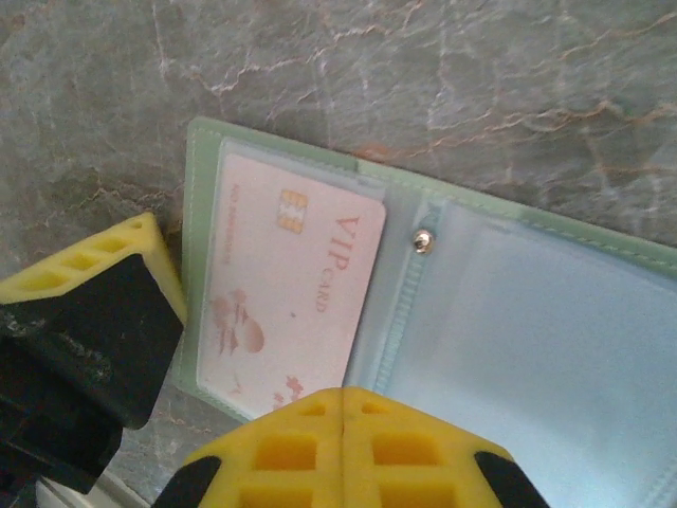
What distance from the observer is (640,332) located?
92 mm

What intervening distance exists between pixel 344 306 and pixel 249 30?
0.088 meters

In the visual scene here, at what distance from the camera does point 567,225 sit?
95 mm

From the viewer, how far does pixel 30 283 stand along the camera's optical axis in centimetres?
10.8

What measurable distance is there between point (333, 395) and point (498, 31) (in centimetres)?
8.8

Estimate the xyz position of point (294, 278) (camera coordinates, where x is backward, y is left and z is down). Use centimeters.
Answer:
(-13.4, 1.6, 0.9)

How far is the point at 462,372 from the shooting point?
11.4cm

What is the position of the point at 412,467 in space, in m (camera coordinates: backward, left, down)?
(-0.060, -0.010, 0.032)

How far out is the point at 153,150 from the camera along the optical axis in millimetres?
152

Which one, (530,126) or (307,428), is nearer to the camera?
(307,428)

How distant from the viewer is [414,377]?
0.121m

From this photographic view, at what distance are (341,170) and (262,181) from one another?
0.093 feet

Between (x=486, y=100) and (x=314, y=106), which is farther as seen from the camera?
(x=314, y=106)

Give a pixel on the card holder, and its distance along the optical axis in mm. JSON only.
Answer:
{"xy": [550, 318], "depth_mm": 100}

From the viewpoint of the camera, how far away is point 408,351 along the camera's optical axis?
12.0 cm

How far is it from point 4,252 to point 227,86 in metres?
0.179

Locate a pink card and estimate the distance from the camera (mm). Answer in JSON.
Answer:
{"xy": [286, 286], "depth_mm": 136}

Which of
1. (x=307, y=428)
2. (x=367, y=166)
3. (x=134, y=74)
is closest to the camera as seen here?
(x=307, y=428)

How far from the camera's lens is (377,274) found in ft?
0.394
